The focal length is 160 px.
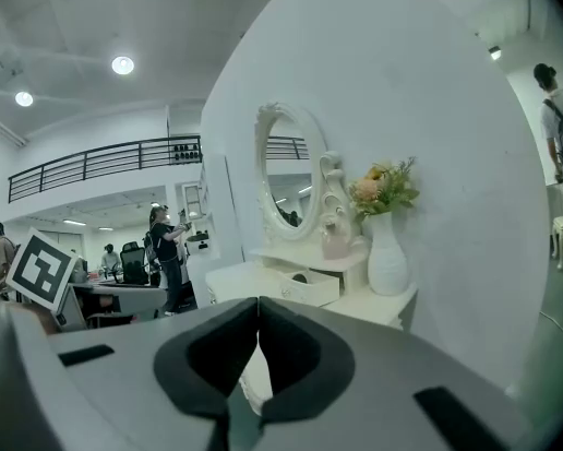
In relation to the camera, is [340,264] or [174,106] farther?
[174,106]

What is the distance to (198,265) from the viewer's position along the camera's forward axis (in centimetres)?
151.7

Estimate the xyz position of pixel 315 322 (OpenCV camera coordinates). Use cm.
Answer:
(1.8, 4.9, 7.7)

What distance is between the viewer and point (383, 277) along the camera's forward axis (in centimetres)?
36.5

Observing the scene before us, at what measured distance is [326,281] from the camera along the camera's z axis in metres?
0.403

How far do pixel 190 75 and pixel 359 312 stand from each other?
497.9 centimetres

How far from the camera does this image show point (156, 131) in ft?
10.618

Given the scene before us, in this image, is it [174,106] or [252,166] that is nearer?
[252,166]

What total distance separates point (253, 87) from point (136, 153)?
3.966 meters

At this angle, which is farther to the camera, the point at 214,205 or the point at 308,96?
the point at 214,205

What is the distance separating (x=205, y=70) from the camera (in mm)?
2705

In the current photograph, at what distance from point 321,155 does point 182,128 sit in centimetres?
482.7

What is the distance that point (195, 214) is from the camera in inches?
92.63

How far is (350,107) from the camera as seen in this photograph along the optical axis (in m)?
0.439

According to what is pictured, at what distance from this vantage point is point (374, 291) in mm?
394

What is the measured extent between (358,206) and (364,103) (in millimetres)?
320

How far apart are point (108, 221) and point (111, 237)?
579mm

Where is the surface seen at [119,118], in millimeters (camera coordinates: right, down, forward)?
(-4356, -2961, 2700)

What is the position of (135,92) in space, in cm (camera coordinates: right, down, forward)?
(-350.2, -333.4, 239.4)

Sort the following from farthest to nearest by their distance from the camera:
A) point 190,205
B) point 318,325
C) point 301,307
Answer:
point 190,205, point 301,307, point 318,325

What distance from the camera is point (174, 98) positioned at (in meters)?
3.049

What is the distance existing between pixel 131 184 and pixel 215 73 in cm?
329.5

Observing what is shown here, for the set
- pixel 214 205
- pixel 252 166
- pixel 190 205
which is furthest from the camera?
pixel 190 205
